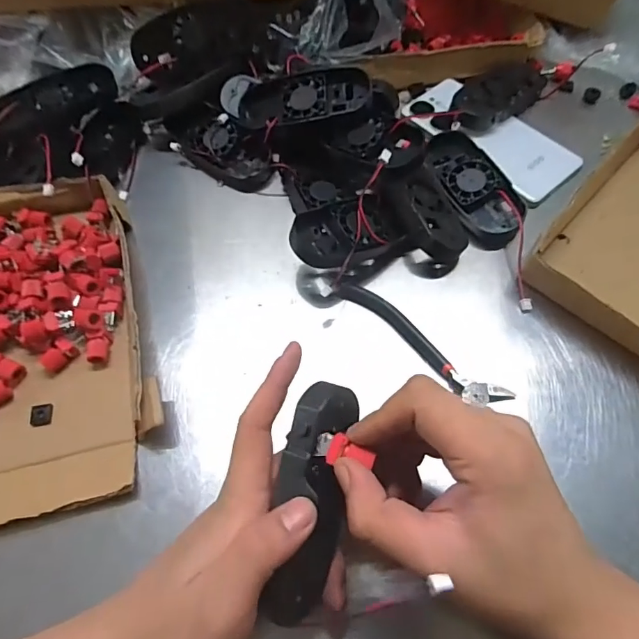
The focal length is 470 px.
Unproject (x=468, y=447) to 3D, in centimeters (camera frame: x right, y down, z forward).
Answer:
(6.0, 5.2, 19.0)

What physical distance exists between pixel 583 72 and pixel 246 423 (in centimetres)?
50.5

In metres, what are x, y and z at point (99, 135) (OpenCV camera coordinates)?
(-0.205, -0.171, 0.438)

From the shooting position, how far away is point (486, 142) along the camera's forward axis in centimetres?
43.5

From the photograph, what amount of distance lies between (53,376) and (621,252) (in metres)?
0.447

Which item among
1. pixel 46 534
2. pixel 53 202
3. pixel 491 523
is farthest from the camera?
pixel 53 202

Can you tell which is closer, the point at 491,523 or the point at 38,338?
the point at 491,523

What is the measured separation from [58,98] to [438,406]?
439 millimetres

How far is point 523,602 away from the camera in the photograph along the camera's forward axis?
0.188 meters

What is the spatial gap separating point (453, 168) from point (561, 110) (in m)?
0.167

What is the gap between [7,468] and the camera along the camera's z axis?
318 mm

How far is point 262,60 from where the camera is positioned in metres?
0.474

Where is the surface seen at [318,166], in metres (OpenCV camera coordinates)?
(-0.001, -0.134, 0.410)

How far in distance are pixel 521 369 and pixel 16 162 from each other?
0.474 m

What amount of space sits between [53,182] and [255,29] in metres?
0.245

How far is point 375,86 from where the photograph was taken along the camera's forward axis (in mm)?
420

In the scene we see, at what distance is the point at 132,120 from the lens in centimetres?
44.3

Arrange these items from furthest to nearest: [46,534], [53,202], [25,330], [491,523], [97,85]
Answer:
1. [97,85]
2. [53,202]
3. [25,330]
4. [46,534]
5. [491,523]

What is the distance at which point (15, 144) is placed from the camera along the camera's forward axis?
0.432 meters

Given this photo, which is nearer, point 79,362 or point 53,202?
point 79,362

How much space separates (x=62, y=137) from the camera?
0.433m

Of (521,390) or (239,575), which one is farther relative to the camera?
(521,390)

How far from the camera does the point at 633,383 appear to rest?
1.066 feet
